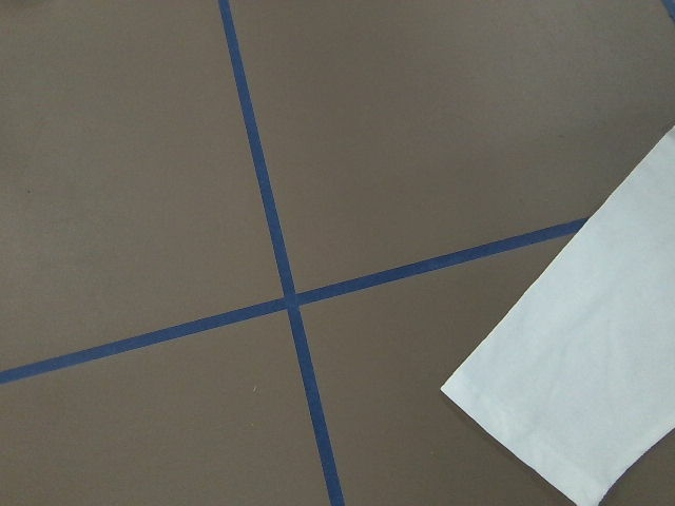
<question>Please report the distance between the lens and point (516, 461). Use a full sentence.</question>
<answer>The distance between the lens and point (516, 461) is 356 mm.</answer>
<question>How much distance lies between point (110, 338) and point (172, 226), point to point? Use a full sentence.</question>
<answer>The estimated distance from point (172, 226) to point (110, 338) is 106 mm.</answer>
<question>Report the depth value at point (450, 312). Use a full sentence.</question>
<answer>The distance between the camera and point (450, 312) comes out to 388 mm.</answer>
<question>Point (487, 45) — depth? Use a full sentence.</question>
<answer>Measured from the camera, point (487, 45) is 449 mm away.</answer>
<question>Please report the distance between the lens and point (135, 205). Use a full sentence.</question>
<answer>Looking through the camera, point (135, 205) is about 432 mm away.</answer>
